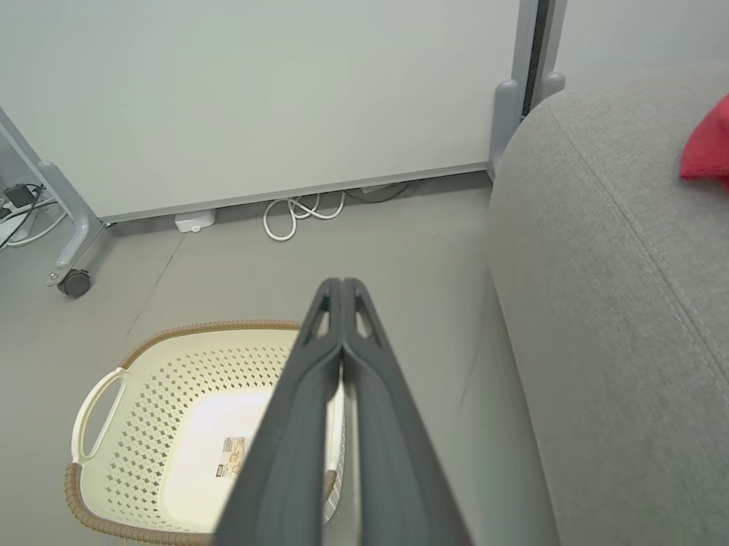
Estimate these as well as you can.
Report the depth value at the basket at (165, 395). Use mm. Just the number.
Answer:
510
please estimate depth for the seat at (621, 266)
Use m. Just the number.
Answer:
0.250
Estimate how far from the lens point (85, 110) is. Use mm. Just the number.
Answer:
668
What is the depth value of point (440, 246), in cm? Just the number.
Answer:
74.9
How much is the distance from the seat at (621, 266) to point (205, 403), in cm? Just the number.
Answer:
55.5
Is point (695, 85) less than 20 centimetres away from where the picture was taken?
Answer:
no
